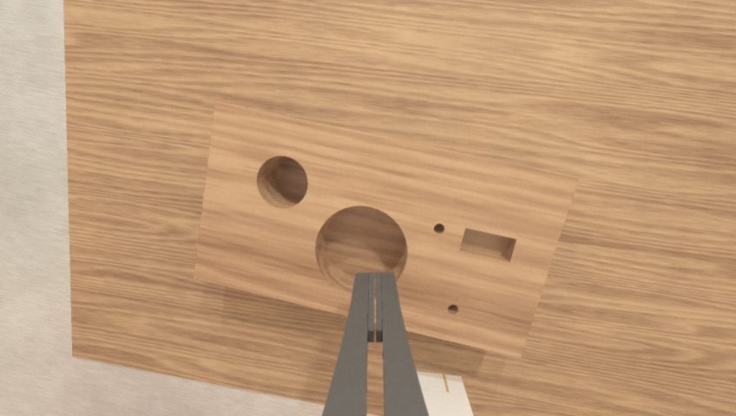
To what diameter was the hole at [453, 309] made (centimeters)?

0.5 cm

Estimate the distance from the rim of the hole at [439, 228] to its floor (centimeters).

1.0 cm

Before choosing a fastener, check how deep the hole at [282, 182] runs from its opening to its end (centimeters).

2.5 cm

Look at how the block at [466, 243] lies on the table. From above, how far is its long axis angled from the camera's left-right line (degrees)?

12 deg

